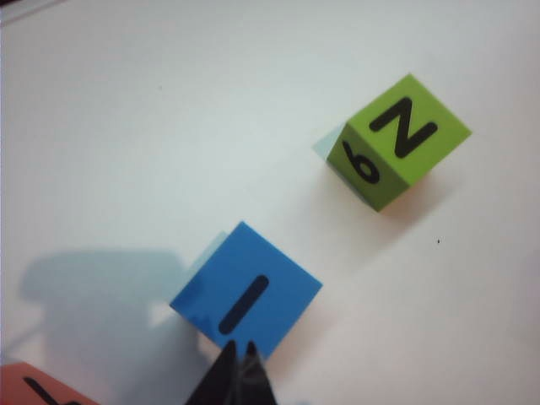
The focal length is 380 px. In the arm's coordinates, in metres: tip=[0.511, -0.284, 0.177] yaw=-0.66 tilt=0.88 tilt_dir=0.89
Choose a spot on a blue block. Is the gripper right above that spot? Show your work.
Blue block: at (246, 302)
Going straight down, the gripper lands at: (250, 354)
Error right in the picture ≈ -0.002 m
Error up in the picture ≈ 0.022 m
Picture right, in the arm's axes = (cos(yaw), sin(yaw)) = (cos(-0.66), sin(-0.66)) = (0.790, -0.613)
Picture up, in the arm's axes = (-sin(yaw), cos(yaw)) = (0.613, 0.790)
Move = error right × picture right + error up × picture up = -0.002 × (0.790, -0.613) + 0.022 × (0.613, 0.790) = (0.012, 0.019) m
New position = tip + move = (0.511, -0.284) + (0.012, 0.019) = (0.523, -0.265) m
Distance to move = √(0.012² + 0.019²) = 0.022 m
Lined up (within 0.02 m)? 0.022 ≥ 0.02, so no
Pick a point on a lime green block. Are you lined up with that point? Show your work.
Lime green block: at (396, 139)
Going straight down, the gripper lands at: (250, 354)
Error right in the picture ≈ 0.074 m
Error up in the picture ≈ 0.108 m
Picture right, in the arm's axes = (cos(yaw), sin(yaw)) = (cos(-0.66), sin(-0.66)) = (0.790, -0.613)
Picture up, in the arm's axes = (-sin(yaw), cos(yaw)) = (0.613, 0.790)
Move = error right × picture right + error up × picture up = 0.074 × (0.790, -0.613) + 0.108 × (0.613, 0.790) = (0.125, 0.040) m
New position = tip + move = (0.511, -0.284) + (0.125, 0.040) = (0.636, -0.244) m
Distance to move = √(0.125² + 0.040²) = 0.131 m
Lined up (within 0.02 m)? 0.131 ≥ 0.02, so no
